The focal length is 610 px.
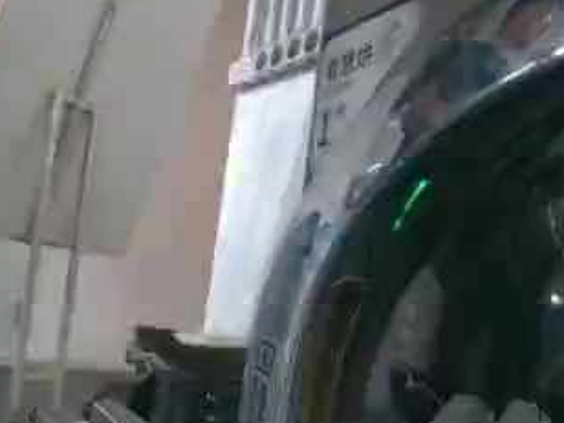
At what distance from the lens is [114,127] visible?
162.8cm

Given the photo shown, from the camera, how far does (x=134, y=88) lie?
5.391 ft

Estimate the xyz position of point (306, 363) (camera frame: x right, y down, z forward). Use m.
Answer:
(0.016, 0.105, 0.415)

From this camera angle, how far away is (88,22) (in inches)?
58.37

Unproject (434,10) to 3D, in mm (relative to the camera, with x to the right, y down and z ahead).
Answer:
(111, -147, 458)

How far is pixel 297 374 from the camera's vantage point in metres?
0.411

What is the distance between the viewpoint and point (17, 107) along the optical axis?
140.4 centimetres

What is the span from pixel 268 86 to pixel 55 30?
101.4 centimetres

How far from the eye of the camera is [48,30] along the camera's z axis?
1.406 meters

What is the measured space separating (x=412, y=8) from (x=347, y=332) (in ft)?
0.824

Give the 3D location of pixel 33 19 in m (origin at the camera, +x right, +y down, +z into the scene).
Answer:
(-0.565, -0.436, 1.368)

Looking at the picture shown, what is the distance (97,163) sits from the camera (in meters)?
1.613

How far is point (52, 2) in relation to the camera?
139.2cm

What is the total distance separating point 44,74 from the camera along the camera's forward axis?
4.707 feet

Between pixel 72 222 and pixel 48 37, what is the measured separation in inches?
18.30
